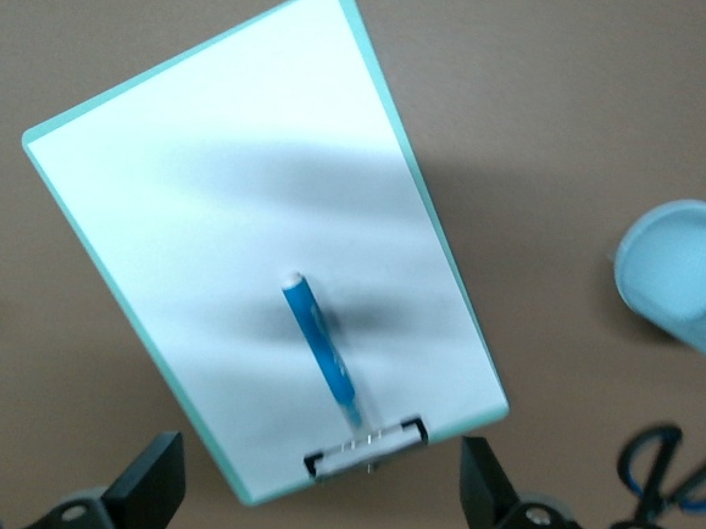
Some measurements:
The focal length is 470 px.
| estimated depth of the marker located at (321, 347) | 31.9 cm. |
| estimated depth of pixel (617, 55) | 28.1 cm. |
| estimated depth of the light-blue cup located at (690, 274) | 31.1 cm. |
